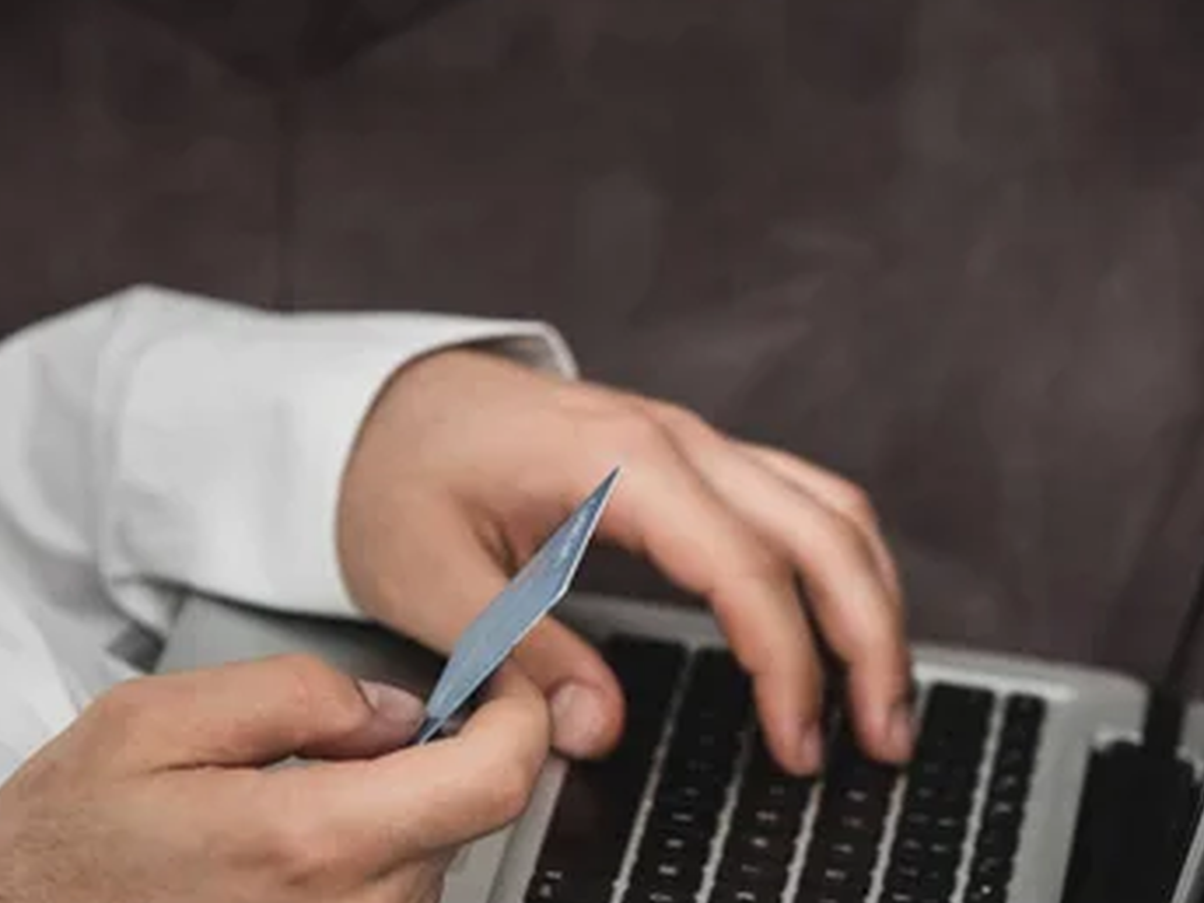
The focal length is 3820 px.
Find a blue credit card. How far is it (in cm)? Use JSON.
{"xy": [512, 614], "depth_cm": 66.2}
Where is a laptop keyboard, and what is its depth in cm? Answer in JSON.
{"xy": [778, 876], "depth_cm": 78.4}
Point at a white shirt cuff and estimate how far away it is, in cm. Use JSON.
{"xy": [267, 446], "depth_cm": 86.8}
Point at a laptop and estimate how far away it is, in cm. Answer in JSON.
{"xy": [939, 859], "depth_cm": 79.0}
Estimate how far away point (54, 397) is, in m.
0.916
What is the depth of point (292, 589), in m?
0.859
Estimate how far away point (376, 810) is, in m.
0.676
